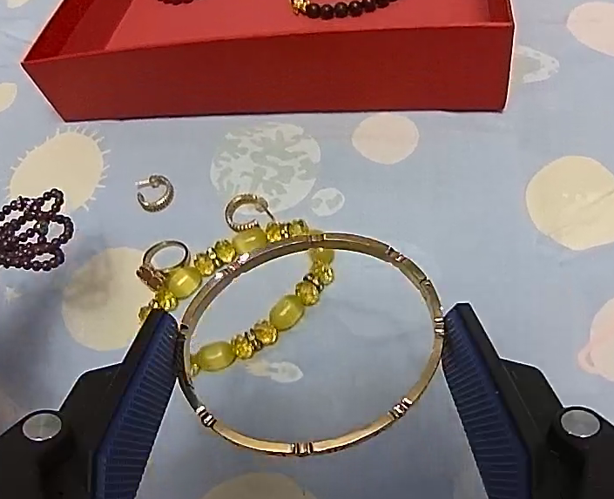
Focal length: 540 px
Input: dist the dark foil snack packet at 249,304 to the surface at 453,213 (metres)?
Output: I'd need a view that shows the dark foil snack packet, and this one doesn't.
